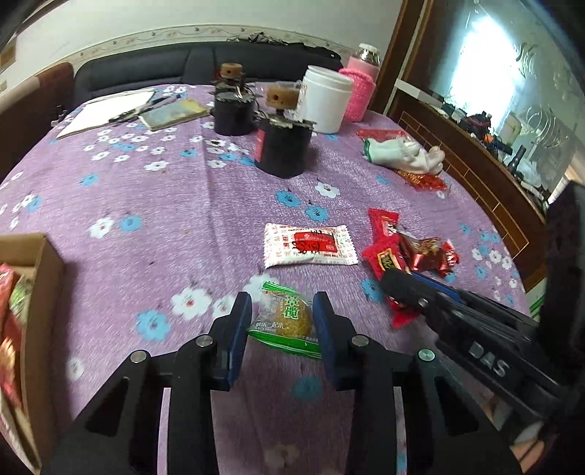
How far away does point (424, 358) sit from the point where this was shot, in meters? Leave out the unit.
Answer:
0.062
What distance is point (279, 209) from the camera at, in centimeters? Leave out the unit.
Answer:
20.0
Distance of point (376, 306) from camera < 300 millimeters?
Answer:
yes
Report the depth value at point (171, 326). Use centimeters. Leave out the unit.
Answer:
11.9
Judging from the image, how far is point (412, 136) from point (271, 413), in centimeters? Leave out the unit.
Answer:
125.8
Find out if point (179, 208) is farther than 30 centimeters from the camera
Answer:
no
